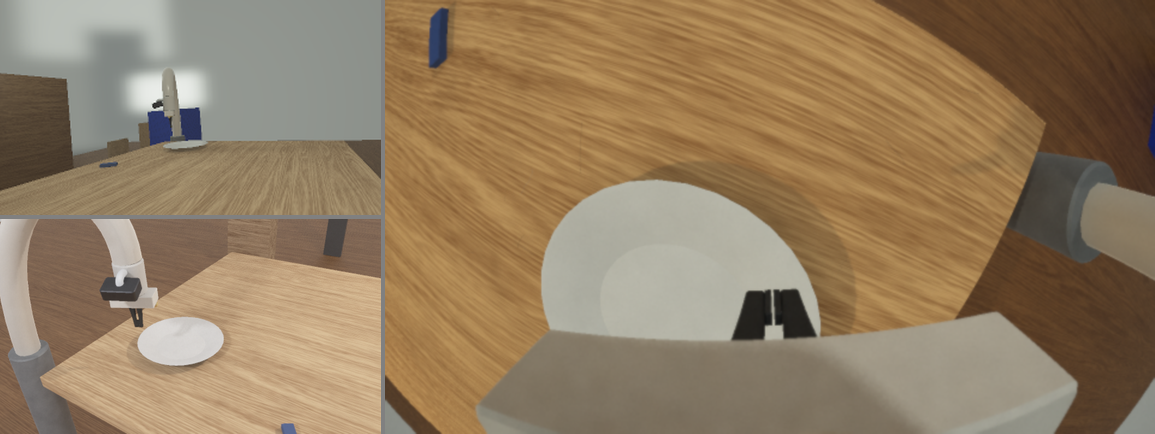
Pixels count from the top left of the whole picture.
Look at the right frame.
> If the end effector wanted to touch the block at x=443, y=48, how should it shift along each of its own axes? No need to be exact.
Left: 29cm; up: 16cm; forward: 9cm
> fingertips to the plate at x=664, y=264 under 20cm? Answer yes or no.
Yes
